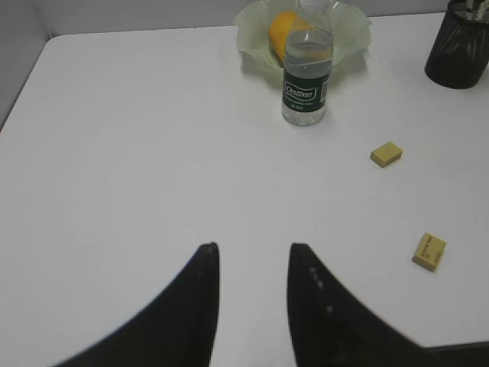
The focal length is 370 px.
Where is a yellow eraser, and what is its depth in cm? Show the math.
Location: (426, 256)
Opposite edges: (422, 266), (436, 237)
Apparent span = √((436 − 422)² + (266 − 237)²) = 32 px
Physical span ≈ 3.3 cm
Distance = focal length × physical span / apparent span = 370 × 3.3 / 32 = 38.2 cm
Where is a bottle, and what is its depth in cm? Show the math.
Location: (308, 61)
Opposite edges: (284, 61), (331, 63)
Apparent span = √((331 − 284)² + (63 − 61)²) = 47 px
Physical span ≈ 5.6 cm
Distance = focal length × physical span / apparent span = 370 × 5.6 / 47 = 44.1 cm
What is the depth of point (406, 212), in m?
0.41
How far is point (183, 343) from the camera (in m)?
0.07
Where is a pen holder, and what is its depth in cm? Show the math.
Location: (459, 56)
Opposite edges: (448, 86), (472, 20)
Apparent span = √((472 − 448)² + (86 − 20)²) = 70 px
Physical span ≈ 9.5 cm
Distance = focal length × physical span / apparent span = 370 × 9.5 / 70 = 50.2 cm
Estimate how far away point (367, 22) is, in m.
0.58
